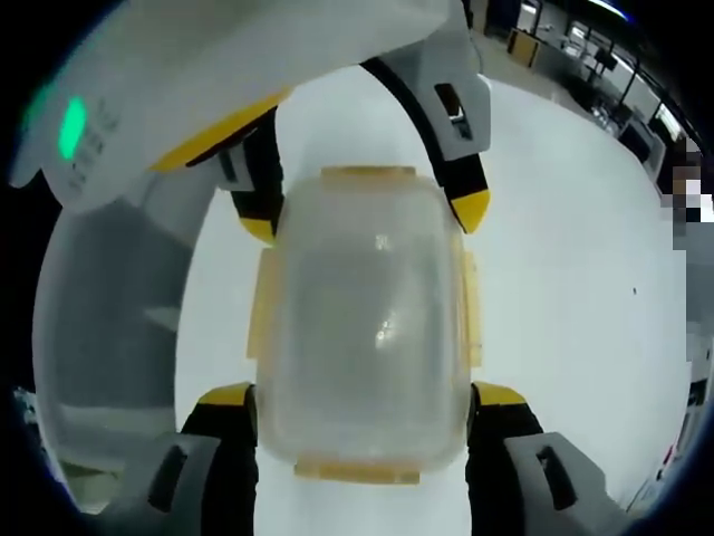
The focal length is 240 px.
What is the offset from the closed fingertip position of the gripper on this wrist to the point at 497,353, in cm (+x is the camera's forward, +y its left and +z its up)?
(3.8, -10.2, -1.0)

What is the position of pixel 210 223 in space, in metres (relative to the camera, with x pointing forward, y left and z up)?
(0.225, 0.171, 0.058)

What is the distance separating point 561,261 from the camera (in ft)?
0.617

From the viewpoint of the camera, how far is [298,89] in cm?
32.2

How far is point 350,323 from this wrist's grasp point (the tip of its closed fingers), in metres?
0.048

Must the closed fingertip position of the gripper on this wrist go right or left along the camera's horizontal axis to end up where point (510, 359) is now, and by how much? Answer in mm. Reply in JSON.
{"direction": "right", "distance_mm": 115}

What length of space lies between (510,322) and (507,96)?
46.2 cm

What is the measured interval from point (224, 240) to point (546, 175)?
0.409 metres

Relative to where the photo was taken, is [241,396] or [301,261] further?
[301,261]

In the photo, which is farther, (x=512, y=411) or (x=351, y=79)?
(x=351, y=79)

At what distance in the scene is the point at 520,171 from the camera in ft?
0.758

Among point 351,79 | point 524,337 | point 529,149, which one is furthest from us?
point 351,79

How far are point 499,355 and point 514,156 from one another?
0.256 metres

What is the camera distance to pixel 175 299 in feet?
1.726

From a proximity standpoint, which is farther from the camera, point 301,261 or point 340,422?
point 301,261

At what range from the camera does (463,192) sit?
0.310 feet

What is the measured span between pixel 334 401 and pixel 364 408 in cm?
1.2

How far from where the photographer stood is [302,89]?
1.051ft

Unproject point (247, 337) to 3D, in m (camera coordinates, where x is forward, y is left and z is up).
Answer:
(0.182, 0.098, -0.054)

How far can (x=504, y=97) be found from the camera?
30.6 centimetres

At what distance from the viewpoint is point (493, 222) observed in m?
0.206

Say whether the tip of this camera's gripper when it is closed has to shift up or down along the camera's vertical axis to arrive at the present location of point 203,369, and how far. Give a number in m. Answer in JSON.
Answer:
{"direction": "down", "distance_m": 0.033}

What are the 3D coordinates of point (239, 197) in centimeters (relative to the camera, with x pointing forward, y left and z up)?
(10.6, 6.3, 4.0)

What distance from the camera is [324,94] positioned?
30.6 cm

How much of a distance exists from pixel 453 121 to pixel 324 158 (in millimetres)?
209

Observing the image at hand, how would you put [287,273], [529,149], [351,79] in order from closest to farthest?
[287,273] < [529,149] < [351,79]

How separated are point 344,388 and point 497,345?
14.5 centimetres
